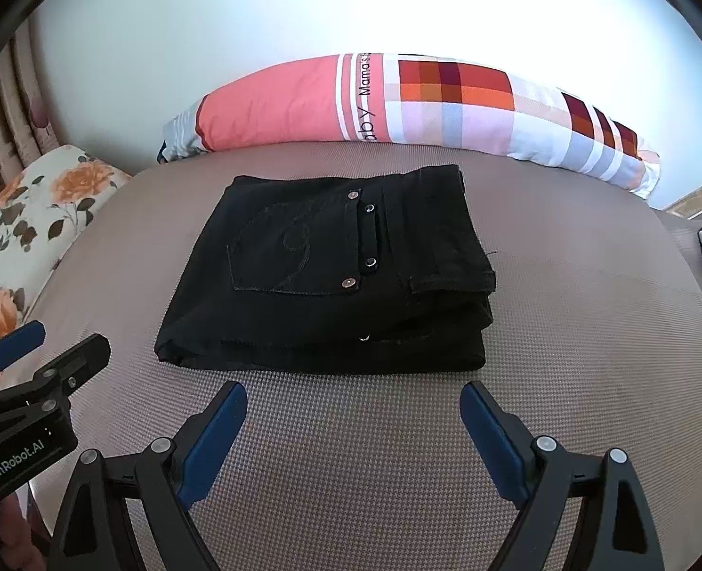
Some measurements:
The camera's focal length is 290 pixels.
**Question:** Would the point at (327, 486) be more than 29 cm from the camera in this shot?
**Answer:** no

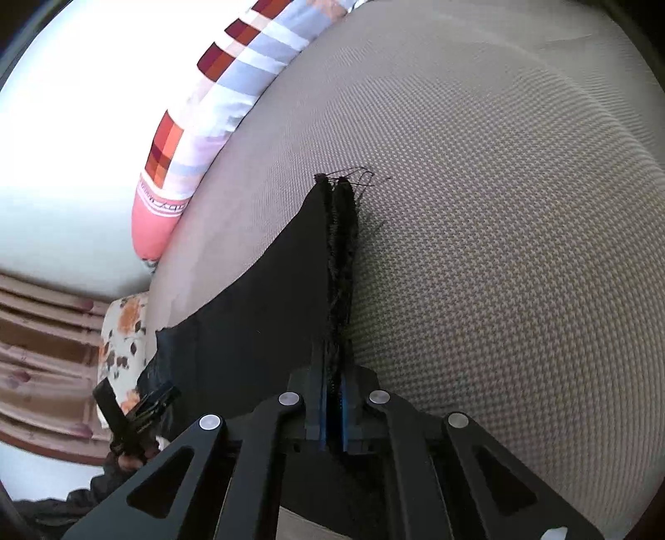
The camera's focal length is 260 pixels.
**Question:** Would the point at (283, 443) be more than 10 cm from the camera in this shot?
**Answer:** no

